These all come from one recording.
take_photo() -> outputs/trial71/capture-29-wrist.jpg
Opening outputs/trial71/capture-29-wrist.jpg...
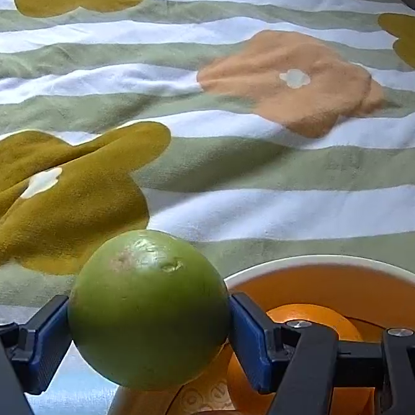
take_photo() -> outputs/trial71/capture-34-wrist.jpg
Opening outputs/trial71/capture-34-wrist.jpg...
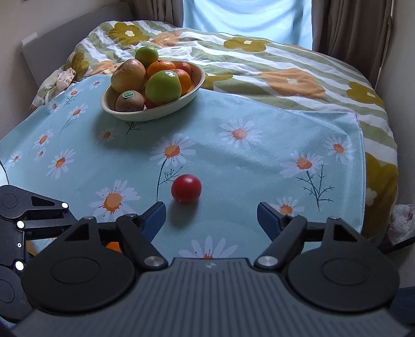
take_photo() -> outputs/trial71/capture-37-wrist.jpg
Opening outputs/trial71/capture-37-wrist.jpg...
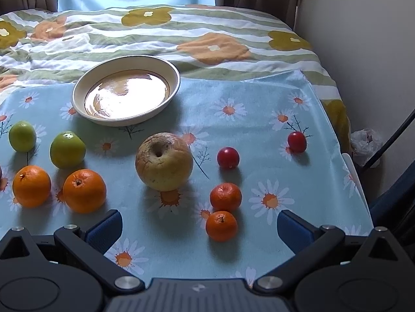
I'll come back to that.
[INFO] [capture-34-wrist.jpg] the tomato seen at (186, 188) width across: 3.2 cm
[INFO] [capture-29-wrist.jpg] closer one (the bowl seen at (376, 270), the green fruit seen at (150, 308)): The green fruit
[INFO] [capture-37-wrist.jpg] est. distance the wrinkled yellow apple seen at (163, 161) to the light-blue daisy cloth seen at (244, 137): 15.9 cm
